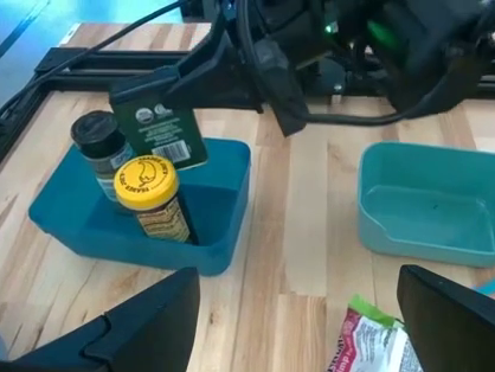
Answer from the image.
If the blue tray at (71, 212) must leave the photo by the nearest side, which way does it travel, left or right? Left
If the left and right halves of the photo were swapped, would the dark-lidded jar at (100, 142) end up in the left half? No
